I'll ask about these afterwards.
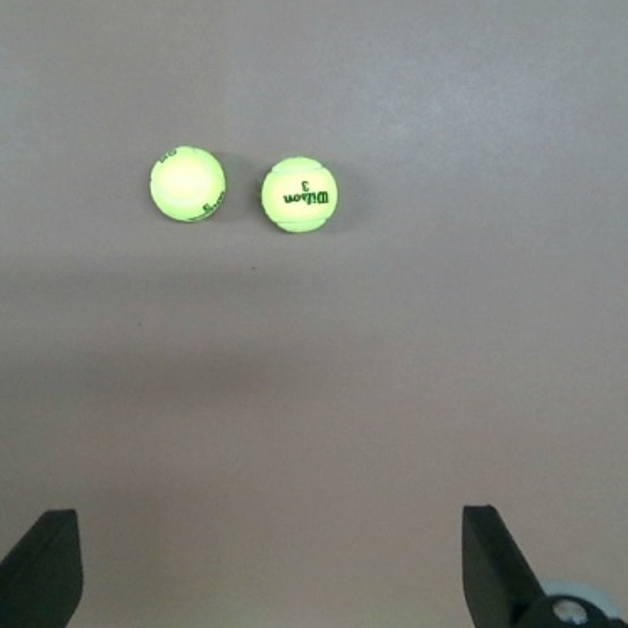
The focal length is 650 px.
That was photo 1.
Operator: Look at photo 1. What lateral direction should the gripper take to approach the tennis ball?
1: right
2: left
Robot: 2
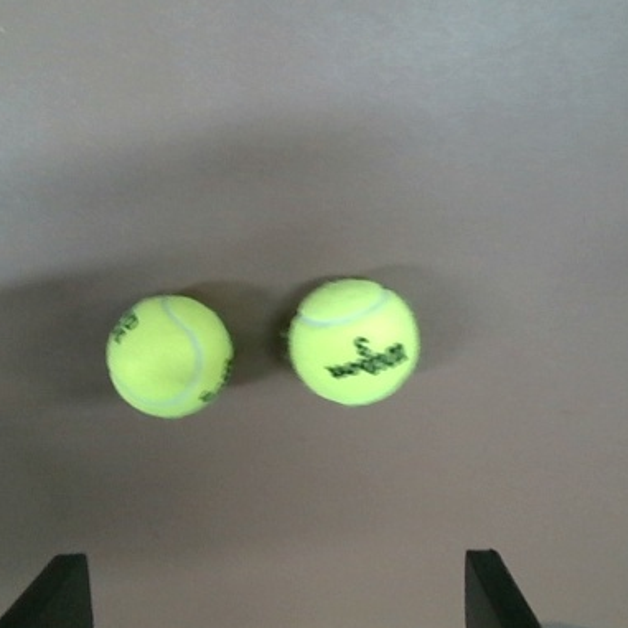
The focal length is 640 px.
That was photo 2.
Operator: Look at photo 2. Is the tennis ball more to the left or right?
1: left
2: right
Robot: 1
